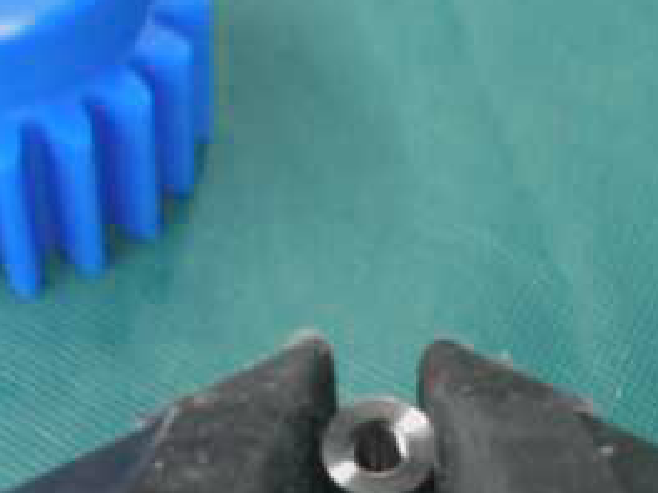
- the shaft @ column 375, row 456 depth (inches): 6.1
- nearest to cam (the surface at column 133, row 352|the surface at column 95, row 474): surface at column 95, row 474
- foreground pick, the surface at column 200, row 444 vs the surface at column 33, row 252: surface at column 200, row 444
